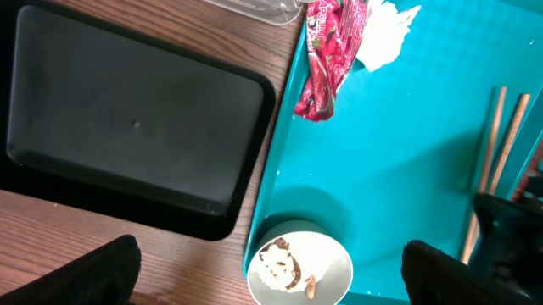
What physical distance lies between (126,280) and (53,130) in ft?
0.941

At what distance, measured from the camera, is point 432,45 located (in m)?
0.293

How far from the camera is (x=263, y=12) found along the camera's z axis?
0.271m

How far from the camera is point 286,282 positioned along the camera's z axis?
335 millimetres

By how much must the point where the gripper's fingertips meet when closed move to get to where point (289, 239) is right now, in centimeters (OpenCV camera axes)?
(2.2, 7.0, 23.8)

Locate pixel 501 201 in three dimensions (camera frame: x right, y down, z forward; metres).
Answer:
(0.248, 0.052, 0.295)

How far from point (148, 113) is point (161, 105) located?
0.68 inches

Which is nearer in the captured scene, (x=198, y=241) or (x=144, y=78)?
(x=144, y=78)

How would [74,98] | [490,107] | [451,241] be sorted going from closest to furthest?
[74,98], [490,107], [451,241]

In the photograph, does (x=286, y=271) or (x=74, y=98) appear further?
(x=286, y=271)

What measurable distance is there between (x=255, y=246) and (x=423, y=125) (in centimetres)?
25.0

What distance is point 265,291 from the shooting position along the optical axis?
13.51 inches

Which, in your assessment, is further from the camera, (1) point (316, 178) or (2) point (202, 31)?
(1) point (316, 178)

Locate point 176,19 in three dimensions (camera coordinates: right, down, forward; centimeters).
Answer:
(-9.6, -13.2, 27.1)

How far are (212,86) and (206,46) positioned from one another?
41mm

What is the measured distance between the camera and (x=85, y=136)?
298mm

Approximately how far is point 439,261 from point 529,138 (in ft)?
1.187

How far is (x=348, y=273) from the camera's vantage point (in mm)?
324

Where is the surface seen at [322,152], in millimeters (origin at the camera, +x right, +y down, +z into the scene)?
(58, 0, 321)

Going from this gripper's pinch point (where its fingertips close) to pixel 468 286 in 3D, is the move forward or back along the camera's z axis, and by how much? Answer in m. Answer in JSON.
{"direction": "back", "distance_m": 0.030}

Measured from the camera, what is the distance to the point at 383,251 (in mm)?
368

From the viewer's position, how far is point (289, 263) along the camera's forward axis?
1.088 feet

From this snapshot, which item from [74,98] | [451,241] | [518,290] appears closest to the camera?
[518,290]

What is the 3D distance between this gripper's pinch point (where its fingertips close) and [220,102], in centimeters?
22.6

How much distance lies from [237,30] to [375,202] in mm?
256

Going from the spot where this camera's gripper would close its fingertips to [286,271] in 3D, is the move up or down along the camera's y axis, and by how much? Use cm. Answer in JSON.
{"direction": "down", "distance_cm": 10.9}

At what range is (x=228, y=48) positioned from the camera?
28.3 centimetres
